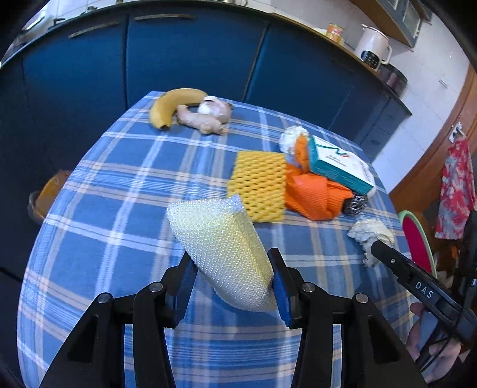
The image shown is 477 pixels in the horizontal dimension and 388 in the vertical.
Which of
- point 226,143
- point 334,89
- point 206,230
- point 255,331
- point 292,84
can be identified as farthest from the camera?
point 334,89

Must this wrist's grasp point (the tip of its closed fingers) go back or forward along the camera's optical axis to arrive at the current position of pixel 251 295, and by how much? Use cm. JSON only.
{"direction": "back", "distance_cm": 3.6}

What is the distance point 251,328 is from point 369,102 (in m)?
1.054

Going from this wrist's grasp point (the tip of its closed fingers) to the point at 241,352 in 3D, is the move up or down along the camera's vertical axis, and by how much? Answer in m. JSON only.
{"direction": "down", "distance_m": 0.079}

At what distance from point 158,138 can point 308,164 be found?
199 millimetres

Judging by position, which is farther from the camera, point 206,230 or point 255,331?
point 255,331

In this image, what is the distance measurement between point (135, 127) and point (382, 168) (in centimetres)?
159.8

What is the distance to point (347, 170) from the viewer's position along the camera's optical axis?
6.96 inches

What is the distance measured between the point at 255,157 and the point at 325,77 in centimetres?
62.5

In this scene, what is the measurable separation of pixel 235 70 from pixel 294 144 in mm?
399

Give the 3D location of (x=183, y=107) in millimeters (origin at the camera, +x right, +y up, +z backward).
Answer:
(-81, 153, -258)

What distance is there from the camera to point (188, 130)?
253 mm

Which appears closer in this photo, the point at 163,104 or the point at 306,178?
the point at 306,178

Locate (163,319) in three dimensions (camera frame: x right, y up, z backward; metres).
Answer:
(-0.030, -0.048, -0.061)

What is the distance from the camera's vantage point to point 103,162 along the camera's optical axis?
183 mm

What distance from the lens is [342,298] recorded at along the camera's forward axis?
0.069 metres

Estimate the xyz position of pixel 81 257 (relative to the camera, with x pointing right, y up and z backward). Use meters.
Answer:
(-0.136, -0.048, -0.116)

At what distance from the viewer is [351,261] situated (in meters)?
0.180

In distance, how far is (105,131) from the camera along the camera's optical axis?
454 millimetres

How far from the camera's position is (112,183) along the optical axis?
0.170 metres

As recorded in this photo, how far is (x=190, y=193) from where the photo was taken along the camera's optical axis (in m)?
0.187

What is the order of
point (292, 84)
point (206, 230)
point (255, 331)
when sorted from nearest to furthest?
point (206, 230) < point (255, 331) < point (292, 84)

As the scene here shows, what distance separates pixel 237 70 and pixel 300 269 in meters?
0.550

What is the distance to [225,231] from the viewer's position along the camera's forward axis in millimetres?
88

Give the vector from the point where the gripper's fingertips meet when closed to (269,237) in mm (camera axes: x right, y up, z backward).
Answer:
(35, 2, -47)

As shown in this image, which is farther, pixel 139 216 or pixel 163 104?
pixel 163 104

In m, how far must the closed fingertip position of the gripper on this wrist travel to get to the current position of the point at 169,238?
0.060
